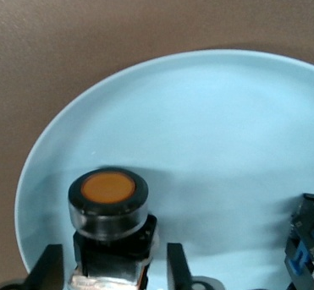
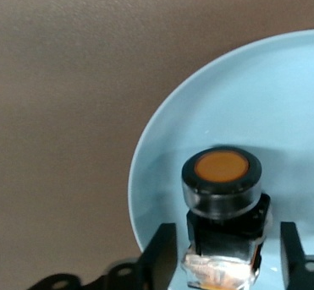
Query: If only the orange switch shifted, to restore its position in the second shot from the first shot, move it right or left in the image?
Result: right
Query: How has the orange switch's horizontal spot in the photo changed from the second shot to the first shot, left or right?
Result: left
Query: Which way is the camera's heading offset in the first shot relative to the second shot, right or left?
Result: right
